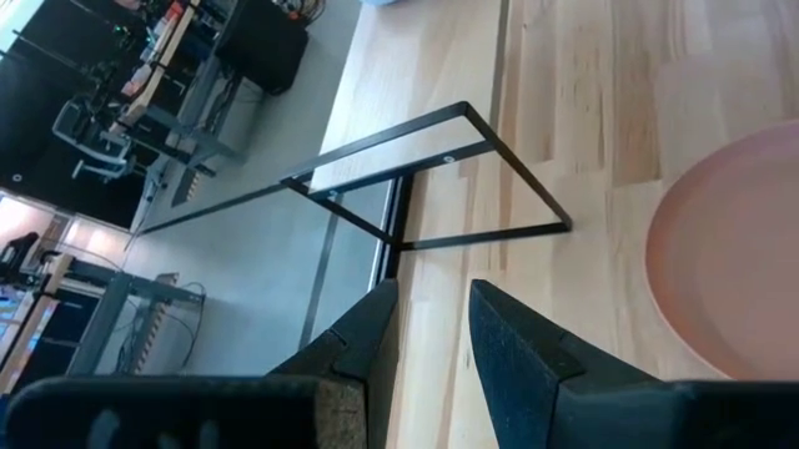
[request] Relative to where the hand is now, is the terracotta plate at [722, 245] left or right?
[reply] right
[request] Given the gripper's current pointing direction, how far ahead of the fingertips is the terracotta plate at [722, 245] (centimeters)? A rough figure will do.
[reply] 17
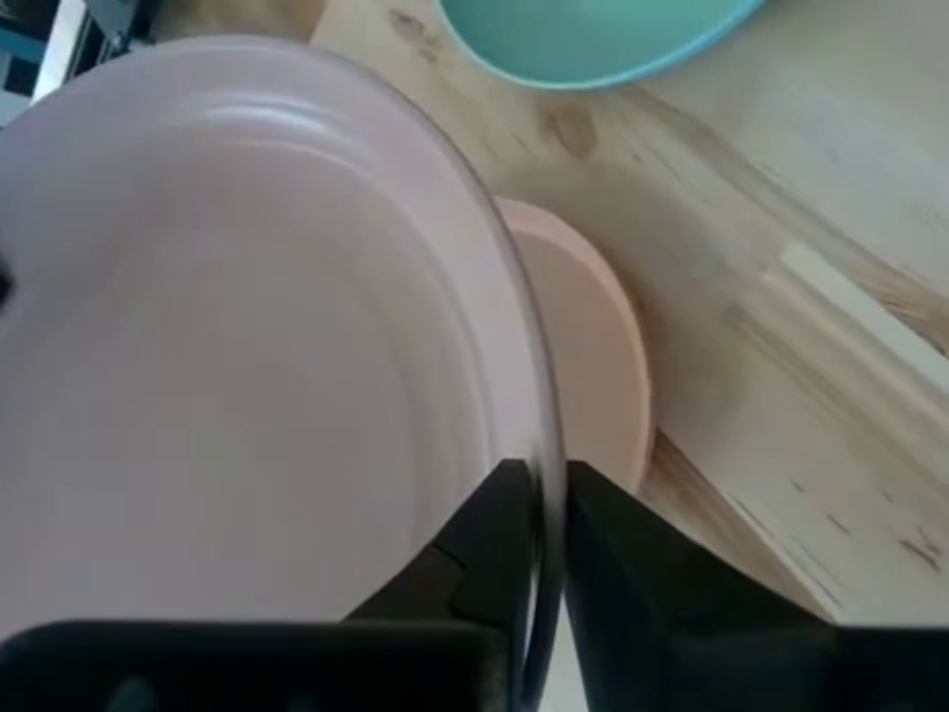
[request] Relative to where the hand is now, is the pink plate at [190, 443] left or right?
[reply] left
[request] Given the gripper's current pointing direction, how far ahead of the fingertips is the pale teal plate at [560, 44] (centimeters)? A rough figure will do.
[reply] 23
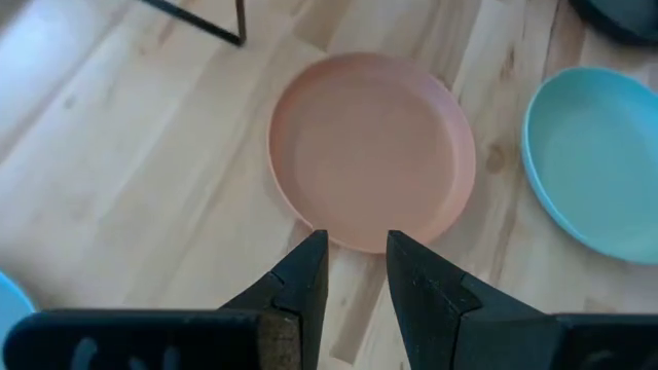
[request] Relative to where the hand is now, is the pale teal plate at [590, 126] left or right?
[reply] right
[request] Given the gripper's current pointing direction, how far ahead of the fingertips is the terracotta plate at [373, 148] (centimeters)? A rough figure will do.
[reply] 21
